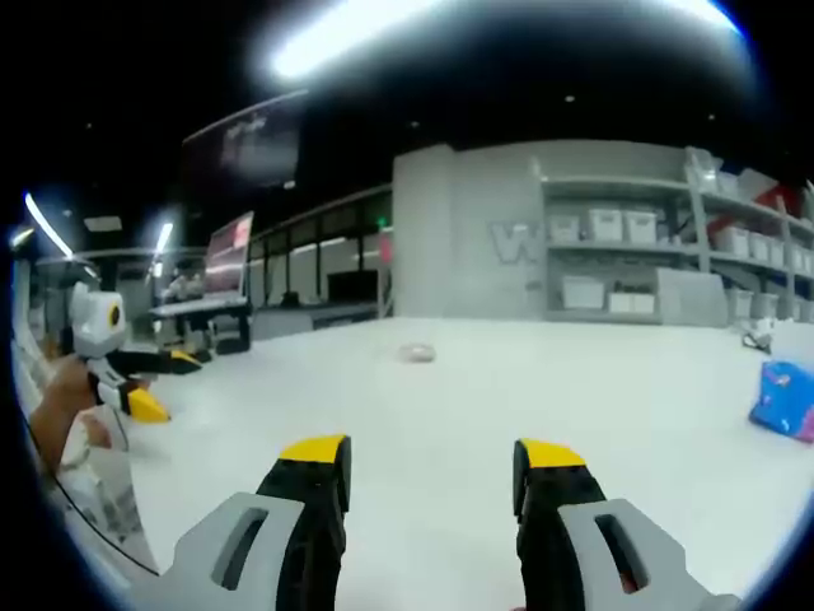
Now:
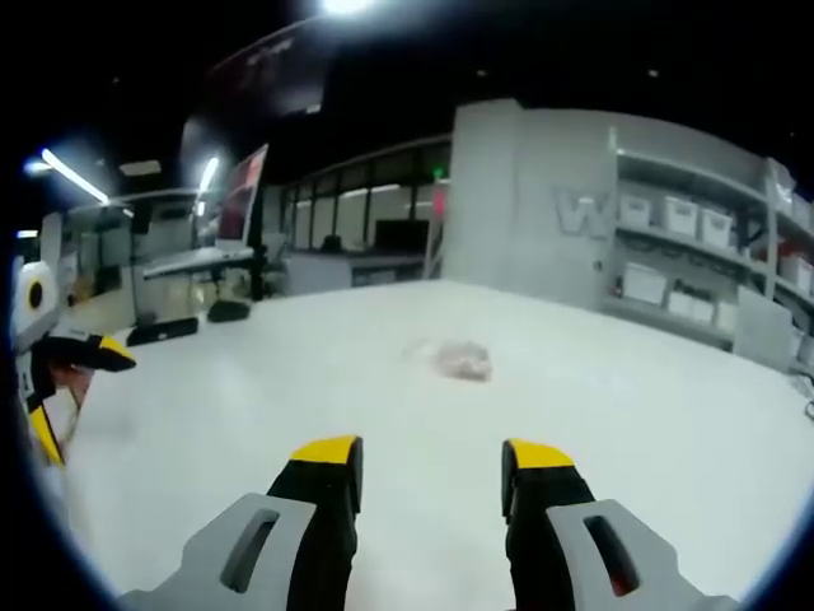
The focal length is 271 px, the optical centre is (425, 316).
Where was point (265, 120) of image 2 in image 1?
[246, 190]
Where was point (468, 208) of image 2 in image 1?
[412, 252]
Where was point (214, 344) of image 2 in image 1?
[232, 366]
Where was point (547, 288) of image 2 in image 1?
[494, 315]
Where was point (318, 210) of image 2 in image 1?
[271, 268]
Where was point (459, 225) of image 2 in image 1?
[406, 270]
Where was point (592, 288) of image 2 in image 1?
[534, 307]
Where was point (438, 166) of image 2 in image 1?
[380, 215]
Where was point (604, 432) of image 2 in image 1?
[518, 375]
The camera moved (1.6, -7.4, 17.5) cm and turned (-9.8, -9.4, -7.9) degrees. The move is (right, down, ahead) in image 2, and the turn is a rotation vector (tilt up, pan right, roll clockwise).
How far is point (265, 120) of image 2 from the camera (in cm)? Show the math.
Match in image 1: (246, 190)
Lens distortion: too large to triangulate
Depth ≈ 39.8 cm
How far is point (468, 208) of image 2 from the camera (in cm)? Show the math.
Match in image 1: (412, 252)
Lens distortion: small
Corrected for the turn = (412, 252) rotated by (9.8, 9.4, 7.9) degrees = (470, 202)
Shift in y = 202 - 208 = -6 px, too small to triangulate
Depth ≈ 256.3 cm
